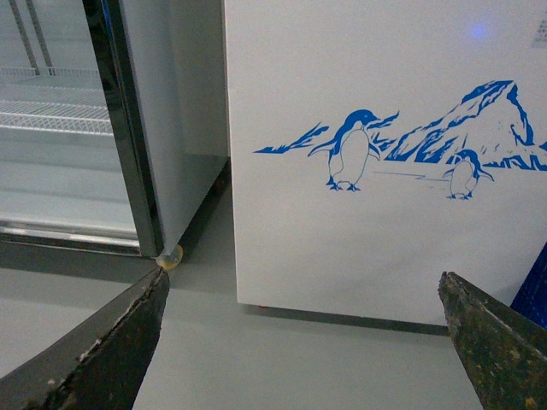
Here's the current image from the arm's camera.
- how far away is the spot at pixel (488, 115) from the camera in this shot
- roughly 418 millimetres
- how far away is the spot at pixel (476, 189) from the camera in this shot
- roughly 468 millimetres
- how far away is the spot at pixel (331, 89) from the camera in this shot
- roughly 425 millimetres
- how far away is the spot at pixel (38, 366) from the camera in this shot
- roughly 62 millimetres
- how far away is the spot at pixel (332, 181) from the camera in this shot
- roughly 491 millimetres
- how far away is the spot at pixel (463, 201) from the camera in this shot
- roughly 480 millimetres
